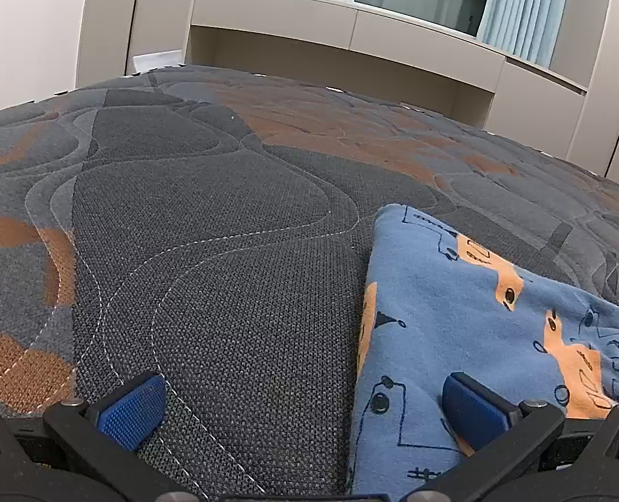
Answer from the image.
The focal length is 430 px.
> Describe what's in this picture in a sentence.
A gripper with two blue-padded fingers is over a dark grey and brown quilted surface with a folded blue cloth printed with orange animal-like figures, and there are pale cabinets and a light blue curtain in the background.
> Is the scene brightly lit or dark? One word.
Bright
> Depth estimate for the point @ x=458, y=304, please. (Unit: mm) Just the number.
184
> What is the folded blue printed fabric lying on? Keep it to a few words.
a grey and brown quilted cover
